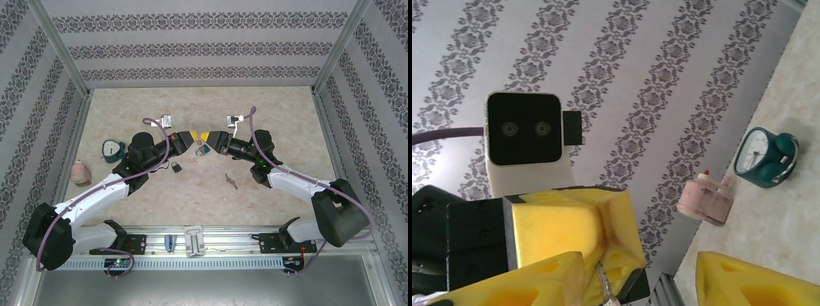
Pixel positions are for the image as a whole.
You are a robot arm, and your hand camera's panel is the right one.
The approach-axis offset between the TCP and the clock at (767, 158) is 33 centimetres.
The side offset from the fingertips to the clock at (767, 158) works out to 19 centimetres to the right.
